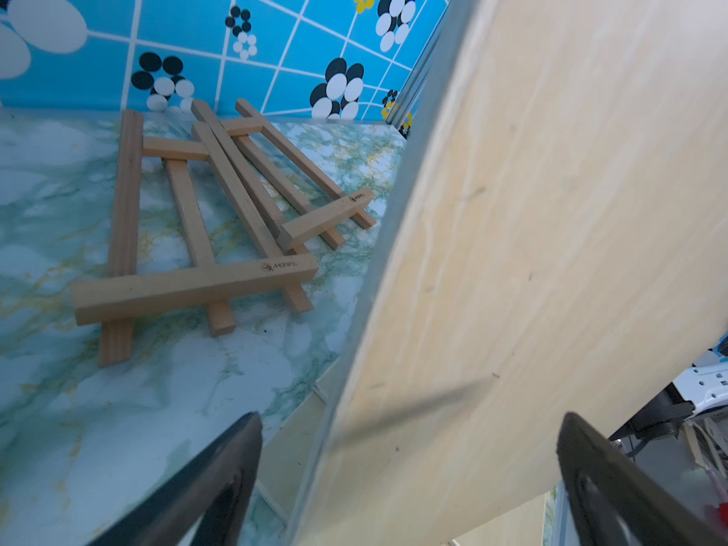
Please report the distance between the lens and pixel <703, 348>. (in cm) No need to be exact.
19 centimeters
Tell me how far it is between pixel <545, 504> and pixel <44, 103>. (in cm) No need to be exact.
76 centimeters
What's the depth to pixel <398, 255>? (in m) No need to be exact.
0.06 meters
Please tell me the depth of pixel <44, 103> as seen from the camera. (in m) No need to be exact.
0.39 meters
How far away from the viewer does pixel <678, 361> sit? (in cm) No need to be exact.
19 centimeters
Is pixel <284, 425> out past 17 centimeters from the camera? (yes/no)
yes
